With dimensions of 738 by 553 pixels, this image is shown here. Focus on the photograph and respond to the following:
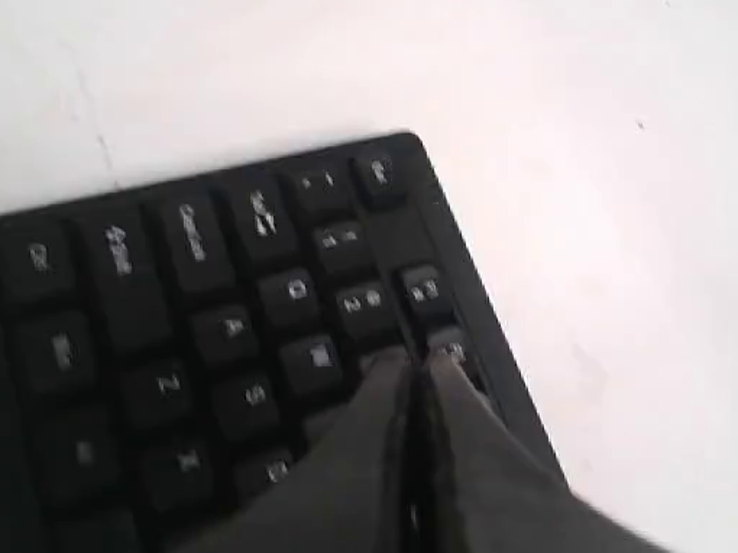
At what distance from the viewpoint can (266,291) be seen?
19.4 cm

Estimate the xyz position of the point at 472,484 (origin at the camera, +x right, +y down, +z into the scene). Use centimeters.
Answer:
(1.1, 2.2, 7.6)

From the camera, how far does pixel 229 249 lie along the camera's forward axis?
0.651 ft

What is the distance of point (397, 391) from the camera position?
0.101 m

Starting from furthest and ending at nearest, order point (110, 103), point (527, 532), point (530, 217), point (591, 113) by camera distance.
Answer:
point (591, 113) > point (530, 217) > point (110, 103) > point (527, 532)

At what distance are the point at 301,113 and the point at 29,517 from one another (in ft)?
0.464

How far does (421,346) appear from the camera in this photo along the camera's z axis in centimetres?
19.9

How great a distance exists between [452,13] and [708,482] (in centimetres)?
19.0

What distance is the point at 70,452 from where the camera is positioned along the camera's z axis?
172 mm

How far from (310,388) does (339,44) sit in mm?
131

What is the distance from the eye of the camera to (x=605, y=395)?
232mm

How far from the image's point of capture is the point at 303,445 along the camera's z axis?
18.3 centimetres

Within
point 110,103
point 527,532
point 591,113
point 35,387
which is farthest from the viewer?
point 591,113

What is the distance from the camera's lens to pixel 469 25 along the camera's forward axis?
0.896 feet

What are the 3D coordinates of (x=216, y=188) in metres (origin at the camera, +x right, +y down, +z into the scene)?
(-0.043, -0.025, 0.203)

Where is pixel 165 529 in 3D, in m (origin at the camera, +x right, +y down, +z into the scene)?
(-0.047, 0.058, 0.171)

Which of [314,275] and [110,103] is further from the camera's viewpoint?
[110,103]

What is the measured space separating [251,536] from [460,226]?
0.185 m

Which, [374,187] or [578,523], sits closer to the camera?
[578,523]

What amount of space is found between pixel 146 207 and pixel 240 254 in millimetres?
28

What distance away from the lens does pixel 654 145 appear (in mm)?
275

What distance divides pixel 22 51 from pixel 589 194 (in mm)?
195
